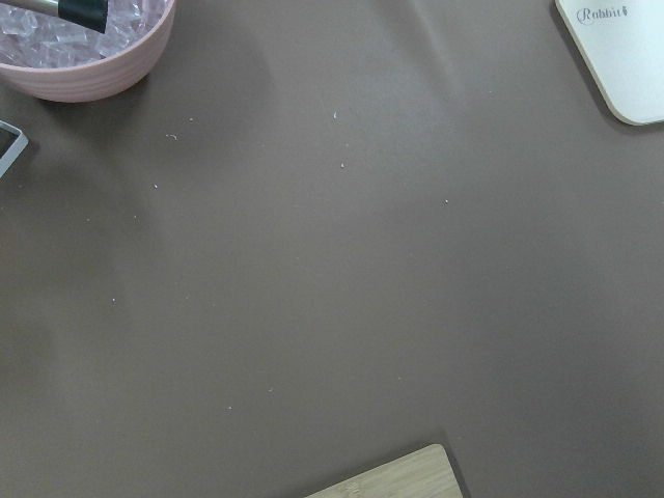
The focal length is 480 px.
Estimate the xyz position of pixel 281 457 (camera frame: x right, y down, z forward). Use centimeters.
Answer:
(-4.1, 16.4, 38.5)

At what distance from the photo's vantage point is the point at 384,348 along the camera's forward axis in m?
0.429

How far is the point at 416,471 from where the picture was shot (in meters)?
0.385

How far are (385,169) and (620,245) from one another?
0.264 meters

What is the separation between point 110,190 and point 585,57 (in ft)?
1.841

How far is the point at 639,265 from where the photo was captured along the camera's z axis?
0.506 m

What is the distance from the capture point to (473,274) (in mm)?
469

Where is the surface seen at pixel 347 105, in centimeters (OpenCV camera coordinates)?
(1.5, -15.4, 50.8)

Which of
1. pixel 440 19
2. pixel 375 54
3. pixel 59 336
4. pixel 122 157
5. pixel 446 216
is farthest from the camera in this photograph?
pixel 440 19

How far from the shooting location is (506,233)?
0.491 meters

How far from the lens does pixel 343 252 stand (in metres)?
0.452

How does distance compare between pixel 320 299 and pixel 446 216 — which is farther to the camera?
pixel 446 216

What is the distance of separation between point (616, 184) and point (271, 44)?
1.345 feet

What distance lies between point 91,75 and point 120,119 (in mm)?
78

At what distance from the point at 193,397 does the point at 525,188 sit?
0.388 metres

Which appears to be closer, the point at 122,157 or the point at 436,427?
the point at 436,427

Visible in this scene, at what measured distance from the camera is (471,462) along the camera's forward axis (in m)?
0.410

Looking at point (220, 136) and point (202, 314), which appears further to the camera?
point (220, 136)

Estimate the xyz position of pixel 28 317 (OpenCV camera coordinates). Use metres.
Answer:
(-0.244, 0.053, 0.386)

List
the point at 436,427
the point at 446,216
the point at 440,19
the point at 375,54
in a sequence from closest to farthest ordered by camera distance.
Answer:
the point at 436,427, the point at 446,216, the point at 375,54, the point at 440,19

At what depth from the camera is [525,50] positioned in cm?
57.9

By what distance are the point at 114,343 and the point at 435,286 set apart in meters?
0.285

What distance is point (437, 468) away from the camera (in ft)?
1.273
